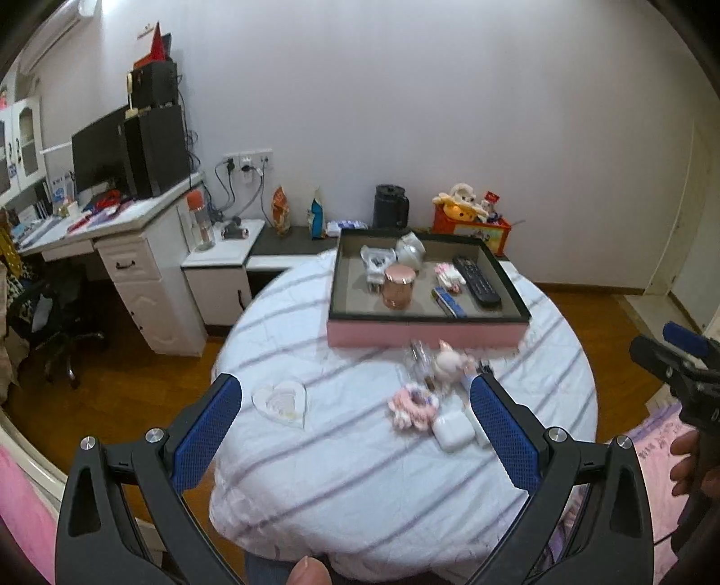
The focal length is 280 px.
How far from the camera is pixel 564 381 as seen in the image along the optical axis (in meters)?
0.304

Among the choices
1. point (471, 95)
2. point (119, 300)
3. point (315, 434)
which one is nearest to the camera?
point (315, 434)

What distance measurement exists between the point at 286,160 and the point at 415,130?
598mm

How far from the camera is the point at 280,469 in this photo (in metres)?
0.232

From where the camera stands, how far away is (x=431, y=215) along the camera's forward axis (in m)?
1.329

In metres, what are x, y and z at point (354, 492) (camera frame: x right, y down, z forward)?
(0.001, 0.188, 0.216)

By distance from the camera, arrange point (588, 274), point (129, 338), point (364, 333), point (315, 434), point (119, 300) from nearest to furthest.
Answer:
point (315, 434) < point (364, 333) < point (129, 338) < point (119, 300) < point (588, 274)

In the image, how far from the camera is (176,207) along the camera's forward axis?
936mm

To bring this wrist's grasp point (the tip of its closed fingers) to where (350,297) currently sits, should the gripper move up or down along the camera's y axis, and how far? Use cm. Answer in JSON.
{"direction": "up", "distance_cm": 3.3}

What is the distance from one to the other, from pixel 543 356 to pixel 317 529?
1.251ft

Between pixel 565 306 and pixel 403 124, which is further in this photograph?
pixel 565 306

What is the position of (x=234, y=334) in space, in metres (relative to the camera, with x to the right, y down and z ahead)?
(-0.172, 0.056, 0.374)

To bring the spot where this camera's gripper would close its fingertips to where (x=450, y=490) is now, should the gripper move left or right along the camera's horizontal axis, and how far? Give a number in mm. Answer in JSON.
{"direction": "right", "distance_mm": 96}

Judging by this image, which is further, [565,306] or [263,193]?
[565,306]

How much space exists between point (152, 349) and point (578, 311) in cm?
266.8

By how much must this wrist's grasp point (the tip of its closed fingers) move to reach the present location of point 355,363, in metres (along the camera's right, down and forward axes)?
(0.003, 0.051, 0.212)

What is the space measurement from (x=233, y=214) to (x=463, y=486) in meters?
1.413

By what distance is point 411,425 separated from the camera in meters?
0.275

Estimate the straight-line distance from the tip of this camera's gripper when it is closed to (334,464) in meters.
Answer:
0.173

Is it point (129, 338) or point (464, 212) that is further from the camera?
point (129, 338)

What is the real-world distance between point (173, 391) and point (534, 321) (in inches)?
52.99

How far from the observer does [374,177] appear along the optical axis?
1.204 m

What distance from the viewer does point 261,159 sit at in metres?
1.116

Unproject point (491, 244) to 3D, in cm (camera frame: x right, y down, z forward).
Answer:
(63.9, -23.9, 116.1)

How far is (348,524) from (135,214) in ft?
3.477

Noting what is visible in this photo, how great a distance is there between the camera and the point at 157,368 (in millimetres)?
1102

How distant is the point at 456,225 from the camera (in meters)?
1.106
